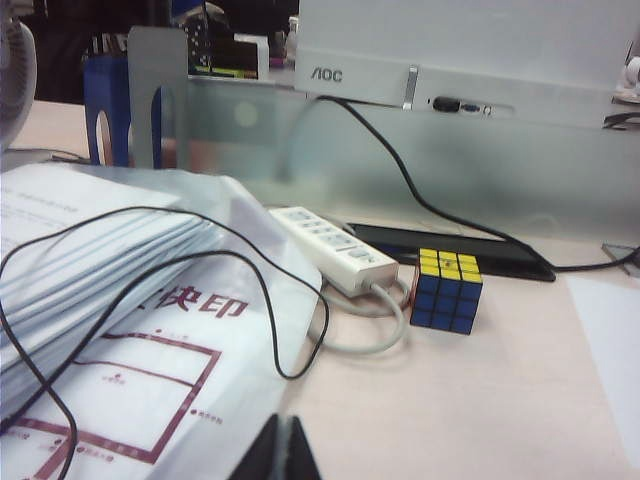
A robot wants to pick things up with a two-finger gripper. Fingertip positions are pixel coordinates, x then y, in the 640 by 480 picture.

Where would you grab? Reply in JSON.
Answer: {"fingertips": [[402, 285], [482, 297]]}

